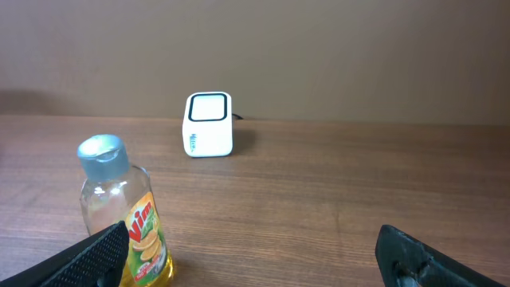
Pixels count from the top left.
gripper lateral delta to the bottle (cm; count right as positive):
-10.5
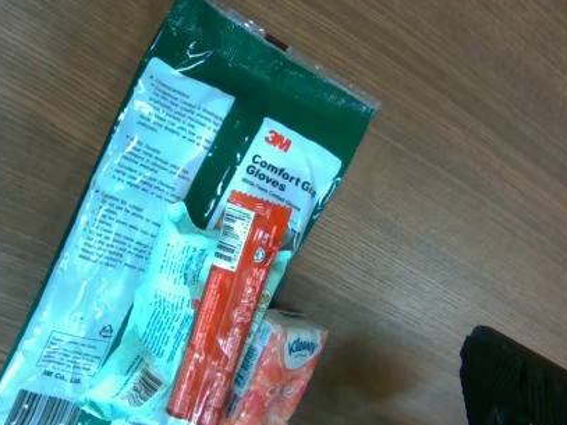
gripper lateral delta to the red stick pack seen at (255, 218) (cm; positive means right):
+1.5
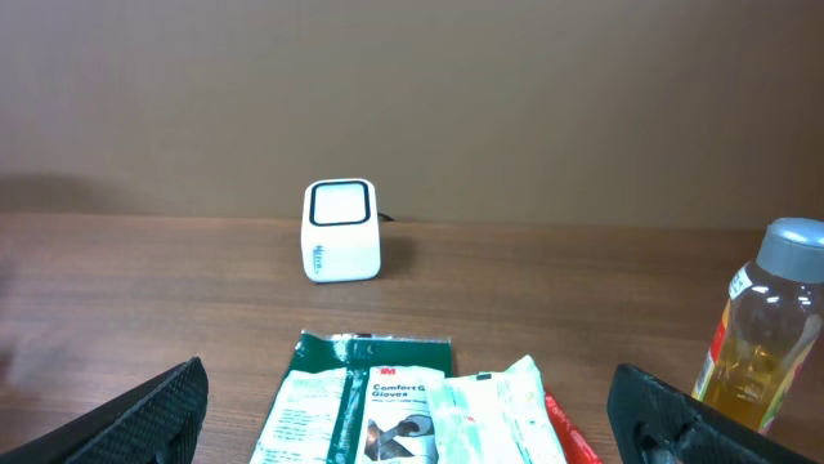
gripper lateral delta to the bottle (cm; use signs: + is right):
+20.0
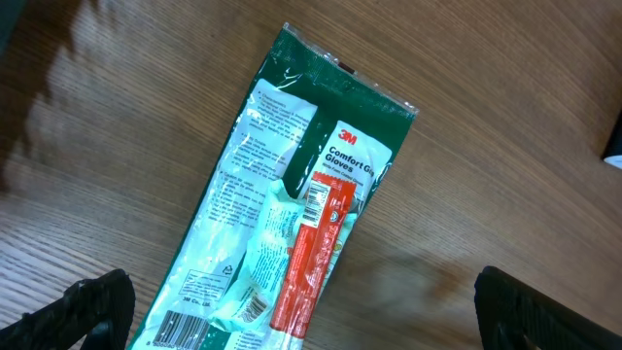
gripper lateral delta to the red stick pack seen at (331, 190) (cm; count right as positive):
+1.5
